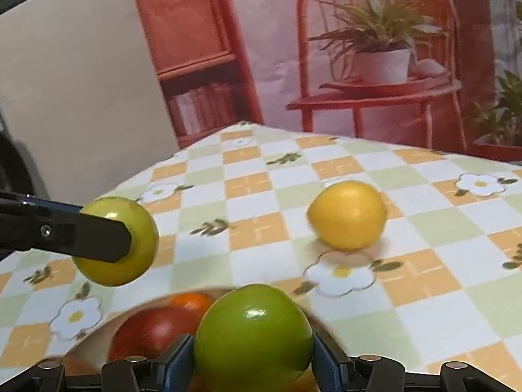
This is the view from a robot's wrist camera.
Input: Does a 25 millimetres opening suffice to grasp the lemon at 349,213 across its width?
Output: No
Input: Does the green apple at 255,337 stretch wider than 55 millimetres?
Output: No
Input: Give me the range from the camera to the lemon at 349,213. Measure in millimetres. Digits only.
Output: 294
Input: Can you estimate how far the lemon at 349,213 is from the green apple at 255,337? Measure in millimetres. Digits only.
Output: 193
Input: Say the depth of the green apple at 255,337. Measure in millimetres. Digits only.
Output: 123
